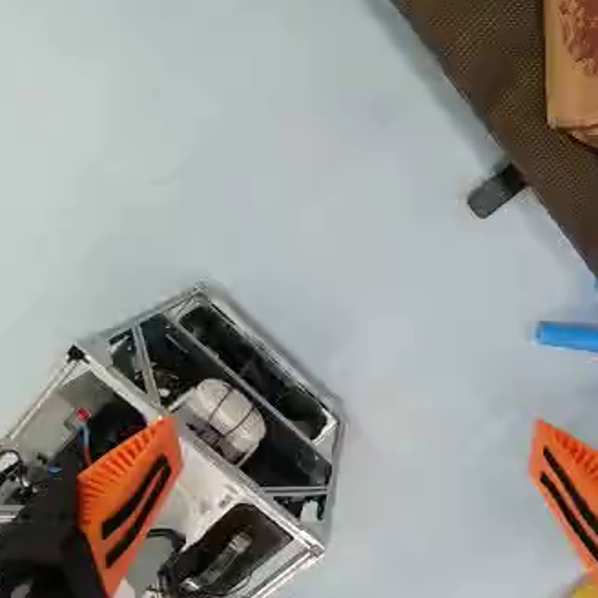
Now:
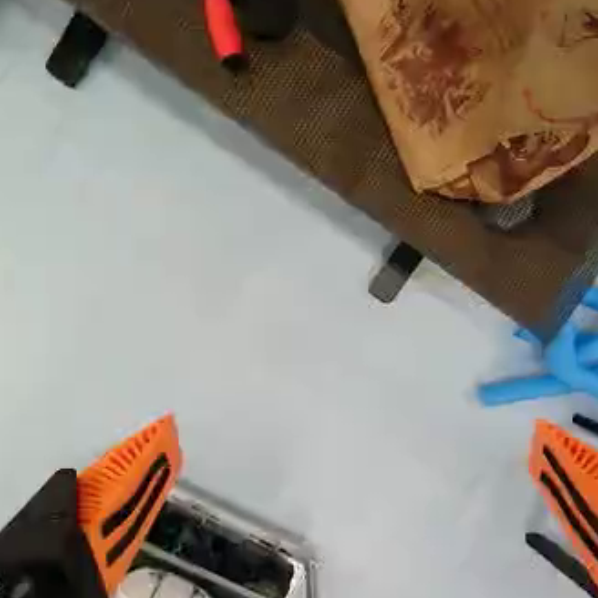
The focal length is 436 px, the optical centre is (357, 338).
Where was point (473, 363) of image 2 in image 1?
[542, 300]
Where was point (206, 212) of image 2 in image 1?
[334, 76]
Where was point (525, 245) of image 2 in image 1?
out of view
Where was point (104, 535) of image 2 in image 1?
on the gripper
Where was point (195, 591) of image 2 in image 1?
[252, 409]
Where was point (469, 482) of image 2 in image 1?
[499, 403]
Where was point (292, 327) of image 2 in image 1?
[384, 215]
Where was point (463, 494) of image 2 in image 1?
[490, 412]
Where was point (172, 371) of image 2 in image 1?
[267, 225]
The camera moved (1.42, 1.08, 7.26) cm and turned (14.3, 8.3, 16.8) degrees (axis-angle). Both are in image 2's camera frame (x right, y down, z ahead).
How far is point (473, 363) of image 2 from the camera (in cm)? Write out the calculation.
Same point in image 1: (542, 300)
Lens distortion: small
Corrected for the turn = (542, 300) rotated by (-14.3, -8.3, -16.8) degrees = (469, 367)
Parallax in x = 469 - 473 = -4 px, too small to triangulate
Depth by eye ≈ 116.4 cm
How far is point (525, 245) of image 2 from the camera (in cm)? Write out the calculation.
Same point in image 1: out of view, so can't triangulate
Depth by eye ≈ 48.3 cm
